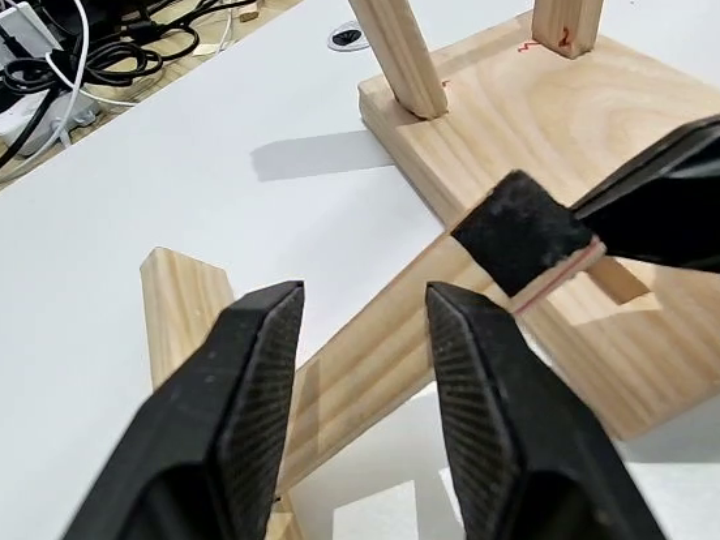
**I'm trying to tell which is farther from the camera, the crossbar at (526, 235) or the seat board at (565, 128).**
From the camera's viewpoint, the farther of the crossbar at (526, 235) and the seat board at (565, 128) is the seat board.

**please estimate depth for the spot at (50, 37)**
The distance from the camera to the spot at (50, 37) is 43.3 centimetres.

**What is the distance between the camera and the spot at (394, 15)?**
The spot at (394, 15) is at a depth of 20.1 centimetres.

